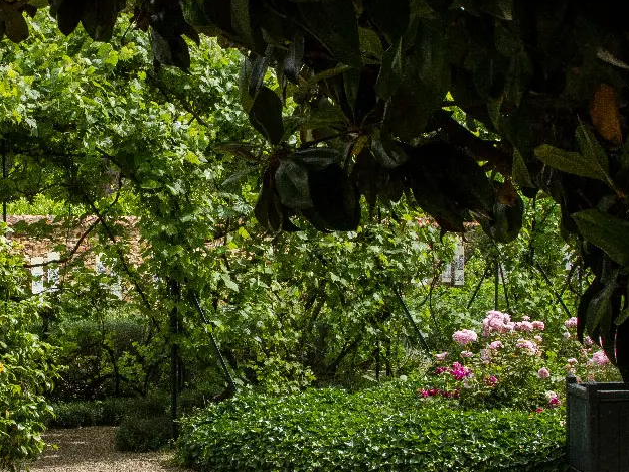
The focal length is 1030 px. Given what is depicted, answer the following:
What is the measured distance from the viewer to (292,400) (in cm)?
835

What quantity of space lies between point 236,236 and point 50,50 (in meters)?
2.26

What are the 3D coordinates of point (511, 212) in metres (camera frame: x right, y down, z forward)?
(0.38, -0.04, 2.06)

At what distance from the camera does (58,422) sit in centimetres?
978

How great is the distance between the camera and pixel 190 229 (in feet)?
27.8

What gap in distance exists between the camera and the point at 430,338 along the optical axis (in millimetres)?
10766

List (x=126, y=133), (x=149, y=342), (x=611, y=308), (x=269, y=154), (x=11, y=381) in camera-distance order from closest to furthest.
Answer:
(x=611, y=308) → (x=269, y=154) → (x=11, y=381) → (x=126, y=133) → (x=149, y=342)

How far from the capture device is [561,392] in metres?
8.86

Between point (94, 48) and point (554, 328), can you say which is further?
point (554, 328)

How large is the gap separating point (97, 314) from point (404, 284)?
3008 millimetres

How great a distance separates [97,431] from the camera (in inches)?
375

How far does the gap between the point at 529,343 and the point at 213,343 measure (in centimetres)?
266

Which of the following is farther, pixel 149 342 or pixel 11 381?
pixel 149 342

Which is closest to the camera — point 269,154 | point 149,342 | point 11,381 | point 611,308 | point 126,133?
point 611,308

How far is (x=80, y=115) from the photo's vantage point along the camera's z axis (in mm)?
7943

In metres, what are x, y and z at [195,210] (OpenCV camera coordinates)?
(-0.98, -0.21, 8.48)

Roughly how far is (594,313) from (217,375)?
25.7ft

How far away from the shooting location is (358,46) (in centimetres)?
101

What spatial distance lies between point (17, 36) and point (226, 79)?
7.26m

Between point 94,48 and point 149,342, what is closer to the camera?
point 94,48

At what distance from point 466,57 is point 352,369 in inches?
352

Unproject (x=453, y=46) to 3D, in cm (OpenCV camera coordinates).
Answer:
(16, -22, 124)

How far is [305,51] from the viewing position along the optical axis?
1998mm
